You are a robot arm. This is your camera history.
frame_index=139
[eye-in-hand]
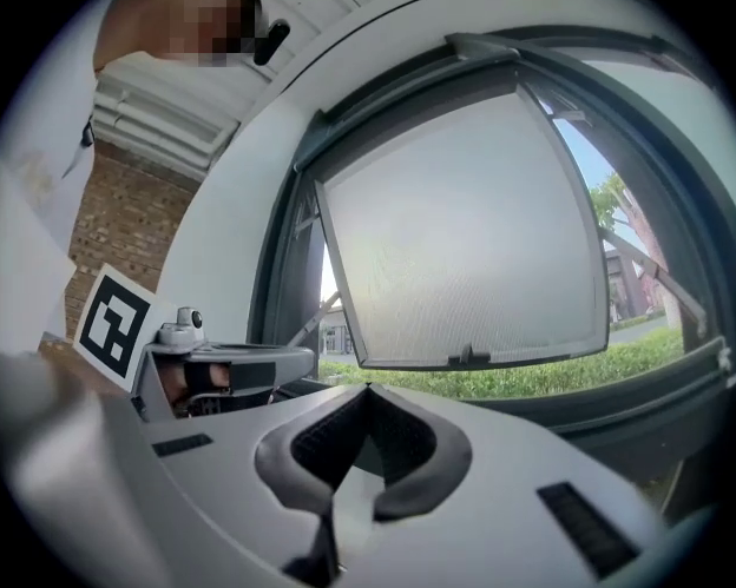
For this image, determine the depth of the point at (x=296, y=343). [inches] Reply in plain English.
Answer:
Depth: 18.7 inches.
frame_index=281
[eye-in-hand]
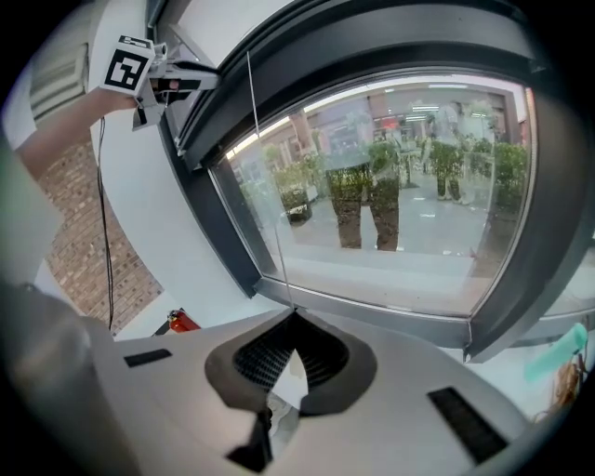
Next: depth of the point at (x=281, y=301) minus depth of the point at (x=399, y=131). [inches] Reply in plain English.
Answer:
It's 15.9 inches farther away.
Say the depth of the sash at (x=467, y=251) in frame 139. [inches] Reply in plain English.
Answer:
I'd say 17.1 inches.
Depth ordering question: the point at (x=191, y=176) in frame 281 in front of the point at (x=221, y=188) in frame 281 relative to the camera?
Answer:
Yes.
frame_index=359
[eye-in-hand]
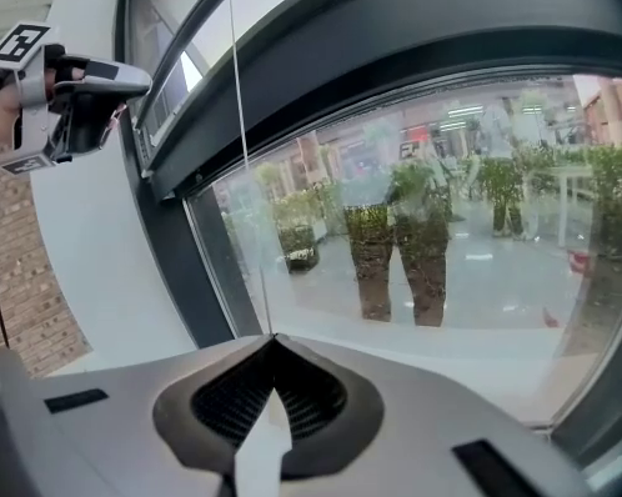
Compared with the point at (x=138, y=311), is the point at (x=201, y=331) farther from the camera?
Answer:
Yes.
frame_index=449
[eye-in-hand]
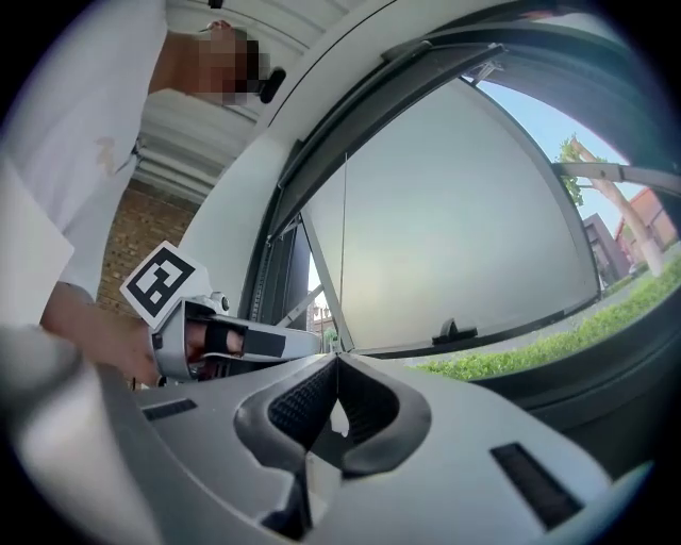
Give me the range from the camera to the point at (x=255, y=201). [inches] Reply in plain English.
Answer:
The camera is 25.2 inches from the point at (x=255, y=201).
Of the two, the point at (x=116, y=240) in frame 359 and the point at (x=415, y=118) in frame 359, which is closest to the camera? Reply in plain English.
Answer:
The point at (x=415, y=118) in frame 359 is in front.
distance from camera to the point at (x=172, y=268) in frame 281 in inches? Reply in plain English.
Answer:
It's 16.1 inches away.
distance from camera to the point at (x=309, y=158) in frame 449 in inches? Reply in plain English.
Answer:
Roughly 22.2 inches from the viewpoint.
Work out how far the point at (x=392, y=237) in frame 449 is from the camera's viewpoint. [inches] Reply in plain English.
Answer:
The camera is 18.6 inches from the point at (x=392, y=237) in frame 449.
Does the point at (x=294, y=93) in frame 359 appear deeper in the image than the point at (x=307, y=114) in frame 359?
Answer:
No.
